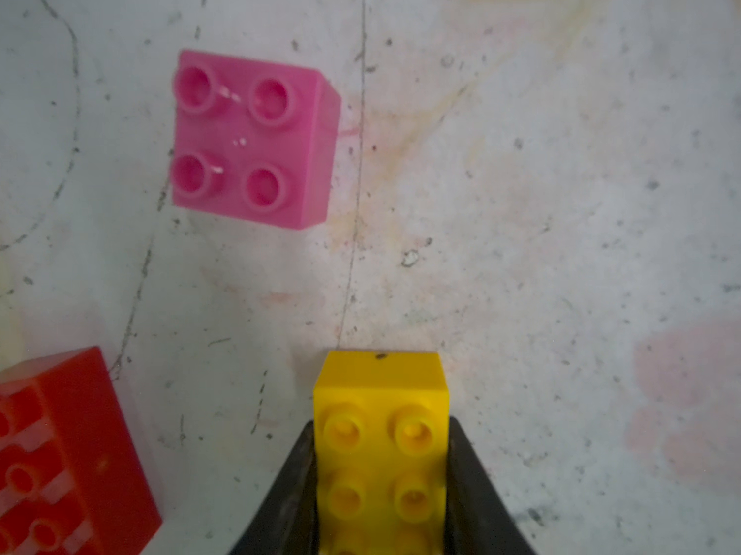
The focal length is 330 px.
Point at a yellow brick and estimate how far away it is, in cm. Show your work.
Pixel: (382, 394)
Opposite edges: (316, 452), (446, 452)
Size in the image = 446 − 316 = 130 px
True size ≈ 3.0 cm
Depth = focal length × true size ÷ size in the image = 330 × 3.0 ÷ 130 = 7.6 cm
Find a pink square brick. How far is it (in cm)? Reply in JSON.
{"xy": [257, 111], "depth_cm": 6.6}
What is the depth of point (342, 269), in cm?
9.4
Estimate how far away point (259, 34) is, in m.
0.086
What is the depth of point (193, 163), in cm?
7.4
